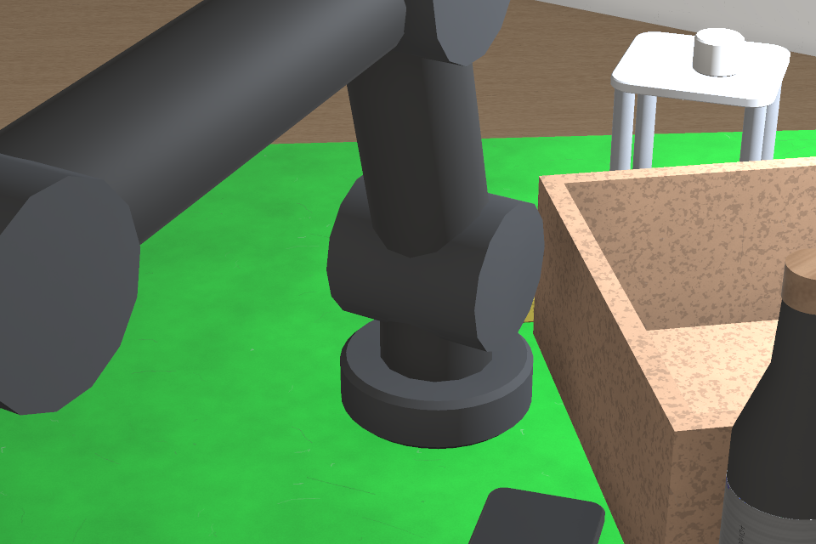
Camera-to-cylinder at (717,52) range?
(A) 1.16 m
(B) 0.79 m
A

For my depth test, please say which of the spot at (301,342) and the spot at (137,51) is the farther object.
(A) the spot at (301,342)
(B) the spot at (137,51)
A

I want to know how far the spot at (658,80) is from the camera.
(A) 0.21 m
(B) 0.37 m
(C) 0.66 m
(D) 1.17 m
D

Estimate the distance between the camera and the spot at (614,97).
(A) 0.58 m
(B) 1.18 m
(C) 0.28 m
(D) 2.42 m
B

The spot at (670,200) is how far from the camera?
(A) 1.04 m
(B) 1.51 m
A

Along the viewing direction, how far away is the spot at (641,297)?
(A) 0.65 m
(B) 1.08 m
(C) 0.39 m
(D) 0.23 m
B

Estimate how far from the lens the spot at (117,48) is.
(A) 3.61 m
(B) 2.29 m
A

